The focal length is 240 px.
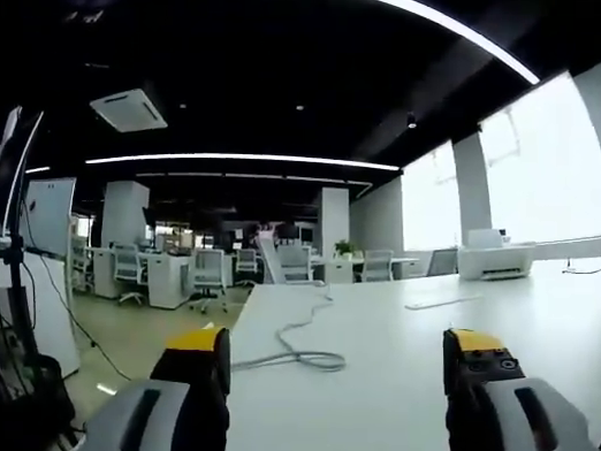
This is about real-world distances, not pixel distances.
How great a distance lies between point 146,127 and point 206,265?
2.205m

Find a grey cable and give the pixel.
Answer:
(293, 353)

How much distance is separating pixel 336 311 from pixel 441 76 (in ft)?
9.179

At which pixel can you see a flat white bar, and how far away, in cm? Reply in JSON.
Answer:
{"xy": [446, 303], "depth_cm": 60.5}

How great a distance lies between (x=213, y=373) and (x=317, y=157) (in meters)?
4.548

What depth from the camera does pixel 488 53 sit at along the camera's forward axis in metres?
1.389

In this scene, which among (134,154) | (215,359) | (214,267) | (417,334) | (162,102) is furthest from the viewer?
(134,154)

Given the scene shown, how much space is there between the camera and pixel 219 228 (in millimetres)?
4139

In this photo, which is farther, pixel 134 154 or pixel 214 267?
pixel 134 154

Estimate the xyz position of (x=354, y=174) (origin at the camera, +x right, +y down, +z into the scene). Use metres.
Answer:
(1.258, -1.220, 5.569)

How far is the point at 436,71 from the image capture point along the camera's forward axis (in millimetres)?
1969

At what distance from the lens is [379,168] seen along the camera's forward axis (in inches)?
203.49

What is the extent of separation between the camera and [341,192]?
6.151 metres

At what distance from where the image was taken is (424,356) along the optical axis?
0.963 feet

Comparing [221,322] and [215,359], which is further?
[221,322]

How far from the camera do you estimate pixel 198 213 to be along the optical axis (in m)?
4.004

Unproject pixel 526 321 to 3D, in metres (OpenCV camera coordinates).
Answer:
(0.450, 0.206, 0.300)

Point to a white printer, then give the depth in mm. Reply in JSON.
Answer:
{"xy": [492, 260], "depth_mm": 928}

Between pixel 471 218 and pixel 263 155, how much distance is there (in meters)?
3.632

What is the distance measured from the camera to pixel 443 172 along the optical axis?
3559mm

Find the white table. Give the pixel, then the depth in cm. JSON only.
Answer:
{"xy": [411, 402], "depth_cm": 18.4}
